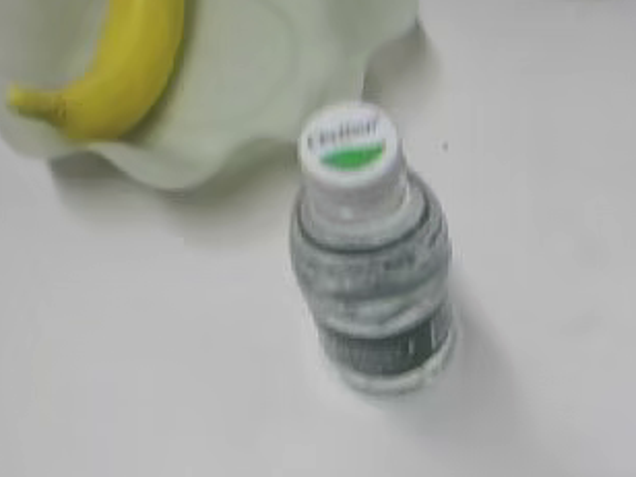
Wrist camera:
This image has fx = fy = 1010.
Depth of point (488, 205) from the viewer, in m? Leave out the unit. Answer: 0.484
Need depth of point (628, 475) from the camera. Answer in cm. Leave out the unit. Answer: 41.6
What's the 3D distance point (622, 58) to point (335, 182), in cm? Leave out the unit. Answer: 26.4
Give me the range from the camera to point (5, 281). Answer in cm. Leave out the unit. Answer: 50.0
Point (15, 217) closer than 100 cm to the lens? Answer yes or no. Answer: yes
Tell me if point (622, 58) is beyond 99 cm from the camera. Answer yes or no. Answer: no
